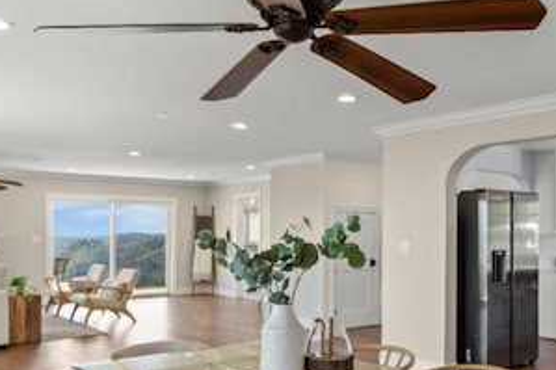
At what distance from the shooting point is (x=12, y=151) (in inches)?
309

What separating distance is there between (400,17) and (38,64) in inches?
104

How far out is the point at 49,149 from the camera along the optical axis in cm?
761

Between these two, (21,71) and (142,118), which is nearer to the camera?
(21,71)

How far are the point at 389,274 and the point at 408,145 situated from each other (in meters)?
1.22

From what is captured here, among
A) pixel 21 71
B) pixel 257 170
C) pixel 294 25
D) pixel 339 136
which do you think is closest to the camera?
pixel 294 25

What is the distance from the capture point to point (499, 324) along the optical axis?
5384 millimetres

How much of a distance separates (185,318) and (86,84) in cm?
525

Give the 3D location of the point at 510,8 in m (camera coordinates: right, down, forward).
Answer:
(0.66, -0.49, 1.64)

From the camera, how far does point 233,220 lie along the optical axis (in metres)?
11.6

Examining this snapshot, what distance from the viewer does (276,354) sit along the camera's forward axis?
2.27m

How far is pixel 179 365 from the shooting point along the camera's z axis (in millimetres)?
2922

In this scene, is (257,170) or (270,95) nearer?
(270,95)

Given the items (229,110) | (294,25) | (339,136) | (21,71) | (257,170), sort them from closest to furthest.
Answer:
(294,25), (21,71), (229,110), (339,136), (257,170)

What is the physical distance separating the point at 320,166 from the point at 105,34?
4.97 m

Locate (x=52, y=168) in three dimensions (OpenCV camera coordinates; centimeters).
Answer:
(-355, -23, 986)

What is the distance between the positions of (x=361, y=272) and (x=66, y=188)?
585 centimetres

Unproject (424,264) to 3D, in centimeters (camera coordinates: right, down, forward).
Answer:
(132, 72, 513)

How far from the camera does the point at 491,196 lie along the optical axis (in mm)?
5496

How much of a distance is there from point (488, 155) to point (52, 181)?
7.68 m

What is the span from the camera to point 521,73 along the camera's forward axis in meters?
3.60

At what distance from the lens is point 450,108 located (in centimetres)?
464

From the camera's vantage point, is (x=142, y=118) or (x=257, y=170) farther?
(x=257, y=170)
